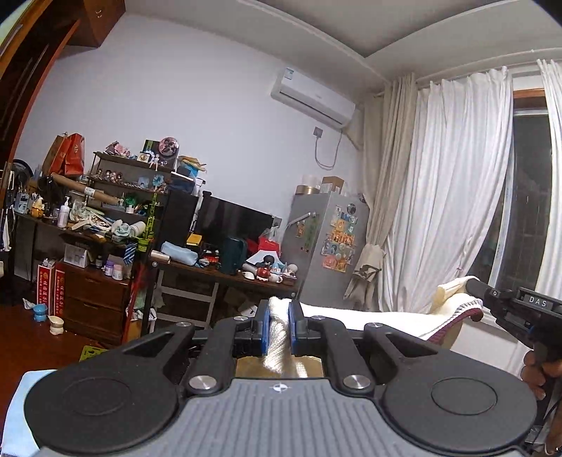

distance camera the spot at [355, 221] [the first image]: about 180 cm
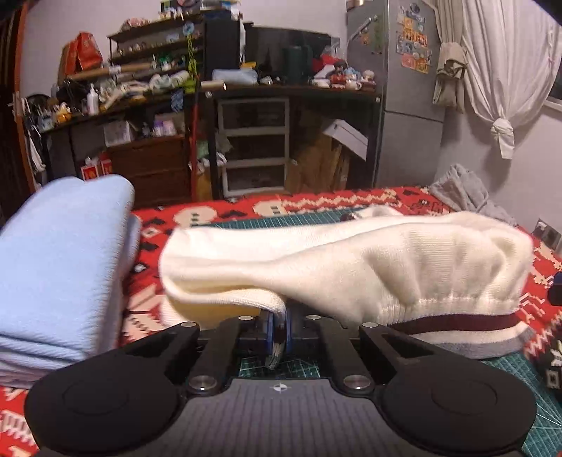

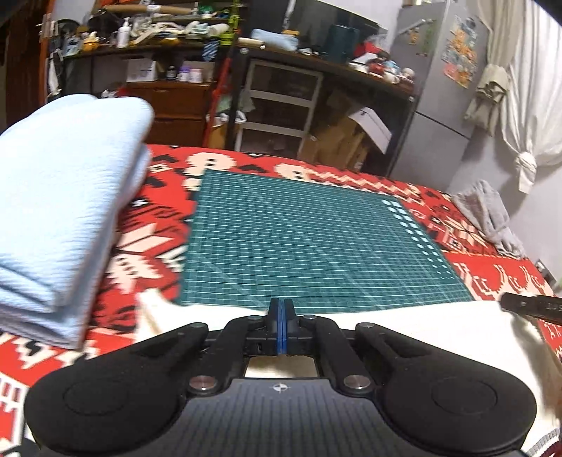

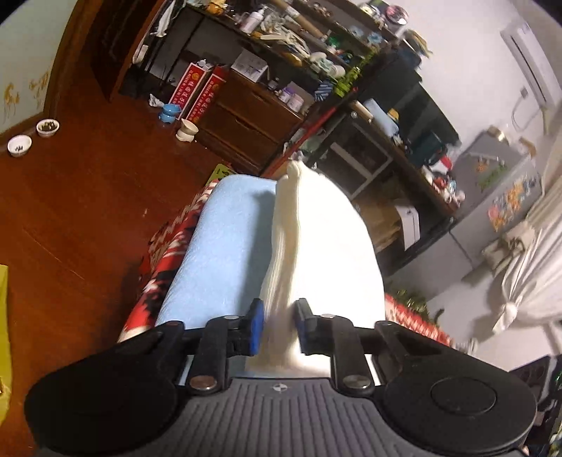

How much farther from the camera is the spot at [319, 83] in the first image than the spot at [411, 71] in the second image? 89 cm
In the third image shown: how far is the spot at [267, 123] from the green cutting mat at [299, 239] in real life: about 149 cm
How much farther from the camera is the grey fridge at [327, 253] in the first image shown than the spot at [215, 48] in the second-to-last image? 72 cm
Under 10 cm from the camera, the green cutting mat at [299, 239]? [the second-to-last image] nope
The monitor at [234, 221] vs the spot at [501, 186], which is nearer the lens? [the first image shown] the spot at [501, 186]
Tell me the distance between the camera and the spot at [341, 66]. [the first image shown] about 186 cm
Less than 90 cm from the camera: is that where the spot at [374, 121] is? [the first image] nope
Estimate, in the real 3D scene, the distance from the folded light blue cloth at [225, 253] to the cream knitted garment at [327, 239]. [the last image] about 10 cm
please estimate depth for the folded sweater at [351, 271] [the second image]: about 15 cm
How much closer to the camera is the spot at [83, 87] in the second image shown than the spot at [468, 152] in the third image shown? 32 cm
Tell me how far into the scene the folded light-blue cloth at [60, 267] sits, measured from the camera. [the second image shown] about 16 cm
